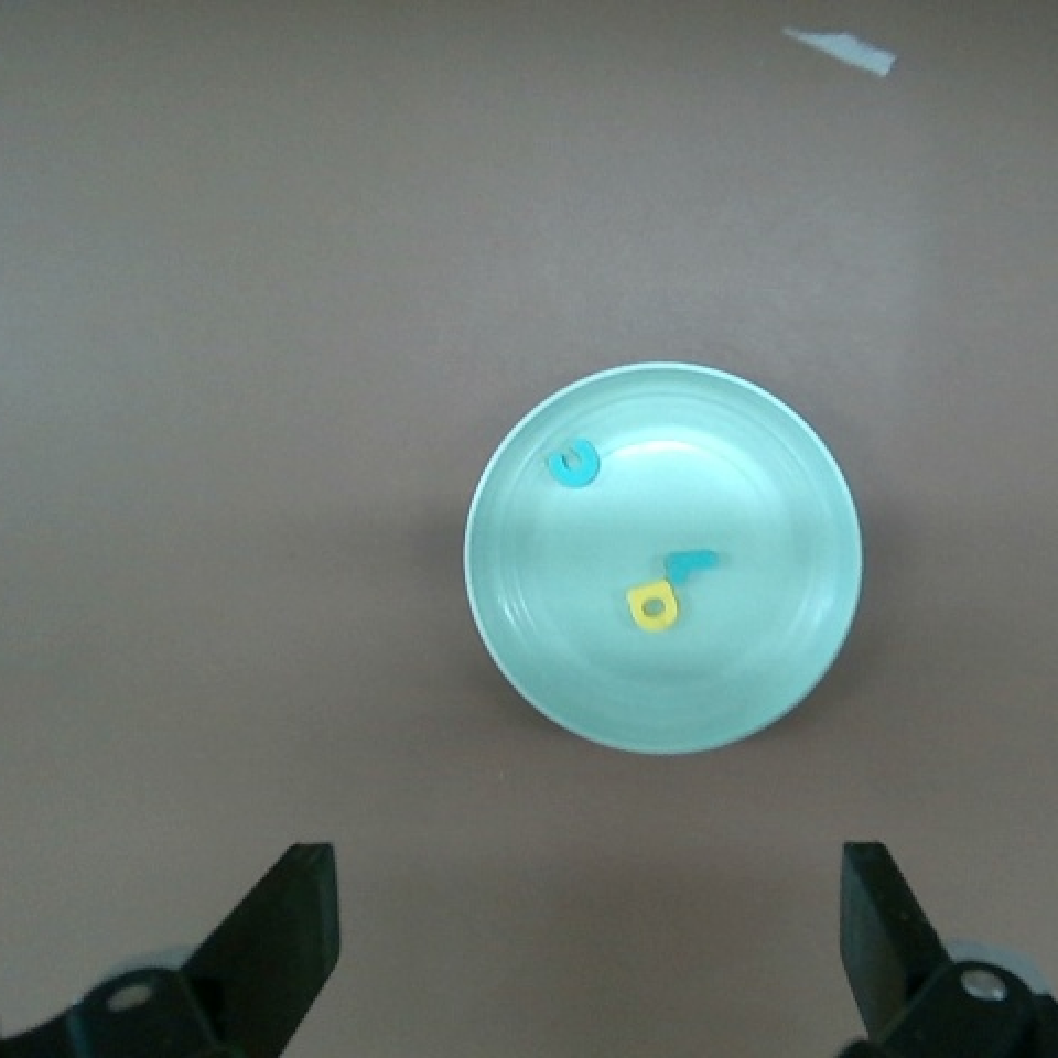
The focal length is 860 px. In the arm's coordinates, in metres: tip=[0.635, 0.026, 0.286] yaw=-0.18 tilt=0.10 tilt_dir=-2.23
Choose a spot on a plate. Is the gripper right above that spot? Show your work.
Plate: at (662, 549)
Where the gripper would land: (653, 558)
Gap right in the picture ~ 0.004 m
Gap up in the picture ~ 0.005 m
Picture right, in the arm's axes = (cos(yaw), sin(yaw)) = (cos(-0.18), sin(-0.18)) = (0.984, -0.179)
Picture up, in the arm's axes = (-sin(yaw), cos(yaw)) = (0.179, 0.984)
Move = gap right * picture right + gap up * picture up = 0.004 * (0.984, -0.179) + 0.005 * (0.179, 0.984) = (0.005, 0.004) m
Goal = tip + move = (0.635, 0.026) + (0.005, 0.004) = (0.640, 0.030) m
Distance to move = sqrt(0.005**2 + 0.004**2) = 0.006 m
Lined up (within 0.02 m)? 0.006 < 0.02, so yes
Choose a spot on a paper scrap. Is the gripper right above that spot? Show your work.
Paper scrap: at (843, 45)
Where the gripper would land: (653, 558)
Gap right in the picture ~ 0.096 m
Gap up in the picture ~ 0.250 m
Picture right, in the arm's axes = (cos(yaw), sin(yaw)) = (cos(-0.18), sin(-0.18)) = (0.984, -0.179)
Picture up, in the arm's axes = (-sin(yaw), cos(yaw)) = (0.179, 0.984)
Move = gap right * picture right + gap up * picture up = 0.096 * (0.984, -0.179) + 0.250 * (0.179, 0.984) = (0.139, 0.229) m
Goal = tip + move = (0.635, 0.026) + (0.139, 0.229) = (0.774, 0.255) m
Distance to move = sqrt(0.139**2 + 0.229**2) = 0.268 m
Lined up (within 0.02 m)? 0.268 >= 0.02, so no
